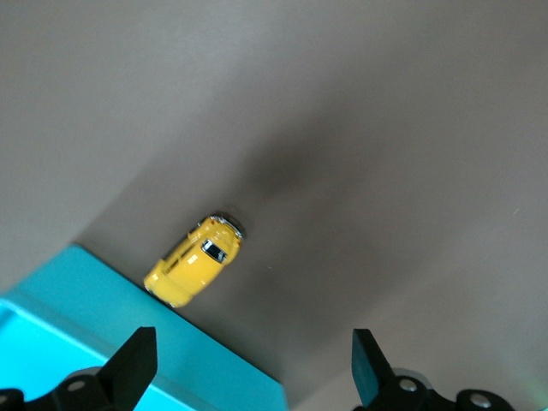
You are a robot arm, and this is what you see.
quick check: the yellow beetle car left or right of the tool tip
Left
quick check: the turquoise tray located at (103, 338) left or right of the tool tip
Left
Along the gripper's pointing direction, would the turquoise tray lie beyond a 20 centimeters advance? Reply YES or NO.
NO
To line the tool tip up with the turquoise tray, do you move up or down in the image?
Down
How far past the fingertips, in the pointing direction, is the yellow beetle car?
14.0 centimeters
